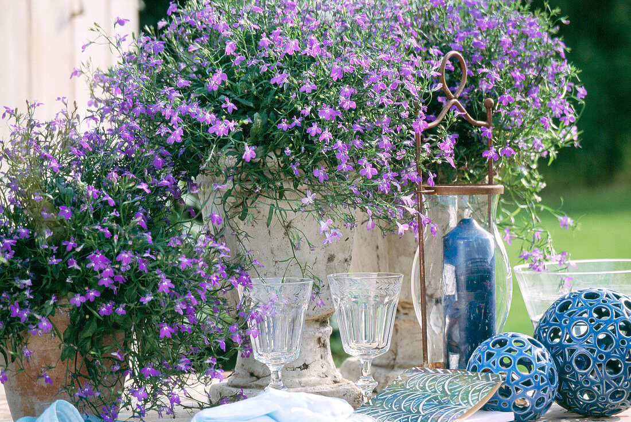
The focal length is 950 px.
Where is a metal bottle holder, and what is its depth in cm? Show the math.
Pixel: (460, 256)
Edge pixels: (458, 367), (462, 58)
Apparent size = √((462 − 458)² + (367 − 58)²) = 309 px
Real size ≈ 38.0 cm
Distance = focal length × real size ÷ apparent size = 950 × 38.0 ÷ 309 = 116.8 cm
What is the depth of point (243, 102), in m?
1.128
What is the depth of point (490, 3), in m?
1.374
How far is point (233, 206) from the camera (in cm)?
116.3
